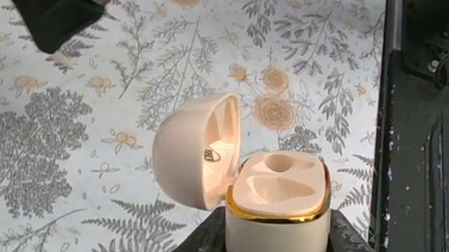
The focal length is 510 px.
the lid est. width: 20 mm
the charging case distance to camera: 106 mm
